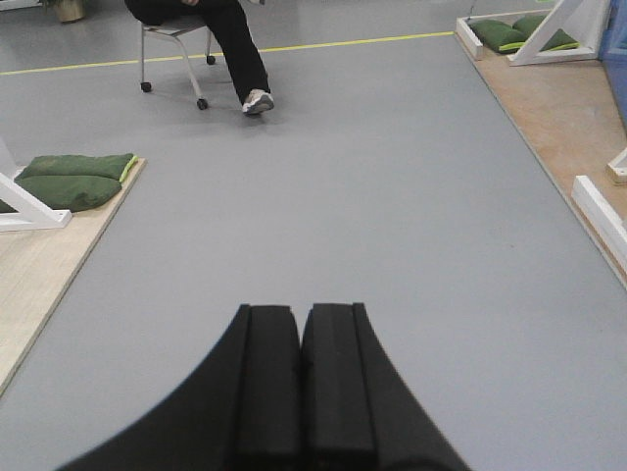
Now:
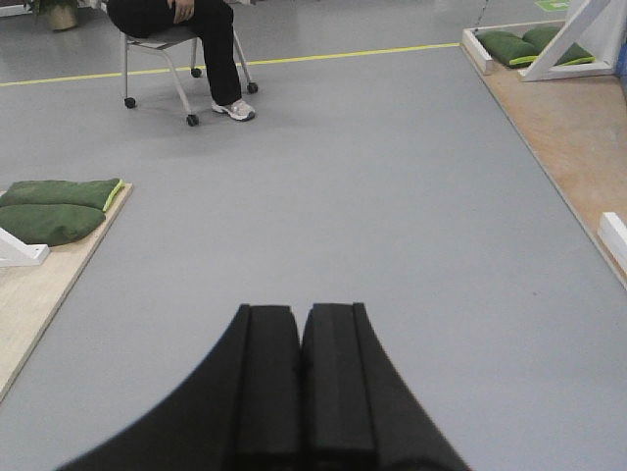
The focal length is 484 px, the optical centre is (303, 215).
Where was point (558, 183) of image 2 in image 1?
[539, 154]
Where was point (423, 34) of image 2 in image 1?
[419, 24]
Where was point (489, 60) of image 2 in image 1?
[479, 46]
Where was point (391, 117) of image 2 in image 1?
[387, 98]
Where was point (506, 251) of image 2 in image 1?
[488, 212]
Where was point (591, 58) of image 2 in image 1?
[575, 44]
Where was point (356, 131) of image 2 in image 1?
[353, 112]
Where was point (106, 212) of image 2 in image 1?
[122, 183]
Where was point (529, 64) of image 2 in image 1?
[517, 50]
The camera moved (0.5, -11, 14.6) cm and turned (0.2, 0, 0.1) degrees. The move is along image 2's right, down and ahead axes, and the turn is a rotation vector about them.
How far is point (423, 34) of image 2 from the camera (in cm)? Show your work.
Same point in image 1: (419, 24)
Lens distortion: small
With the camera's turn undone = (419, 24) rotated by (-0.2, 0, -0.1) degrees = (419, 26)
Disparity in y = 26 − 34 = -8 px, too small to triangulate
Depth by eye ≈ 315.5 cm
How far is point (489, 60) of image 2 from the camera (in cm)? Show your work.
Same point in image 1: (479, 46)
Lens distortion: small
With the camera's turn undone = (479, 46) rotated by (-0.2, 0, -0.1) degrees = (478, 48)
Disparity in y = 48 − 60 = -12 px
Pixels from centre = 48 − 215 = -167 px
Depth = (focal length × move down − pixels from centre × move ahead) / disparity = (484 × (-11) − (-167) × 14.6) / (-12) = (-5324 − (-2438.2)) / (-12) = -2885.8 / (-12) = 240.5 cm
